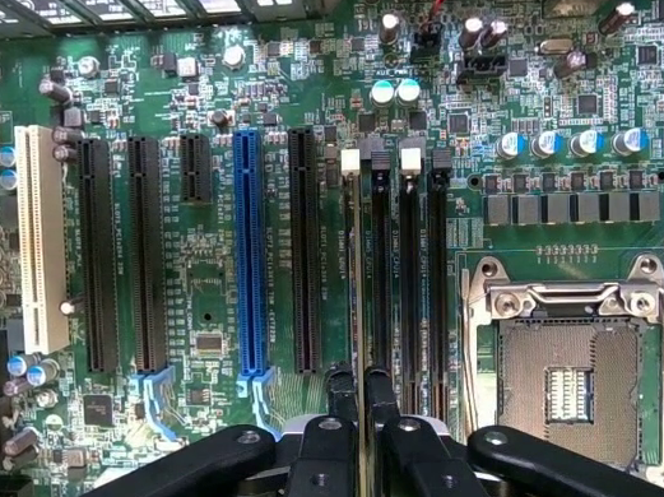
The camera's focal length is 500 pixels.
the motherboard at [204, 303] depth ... 19cm.
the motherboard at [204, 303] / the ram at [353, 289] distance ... 6cm.
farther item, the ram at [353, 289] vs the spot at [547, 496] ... The ram at [353, 289].
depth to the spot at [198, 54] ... 19cm.
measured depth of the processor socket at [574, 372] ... 18cm.
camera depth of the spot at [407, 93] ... 18cm.
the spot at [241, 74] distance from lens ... 19cm.
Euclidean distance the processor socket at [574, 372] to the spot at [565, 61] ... 11cm.
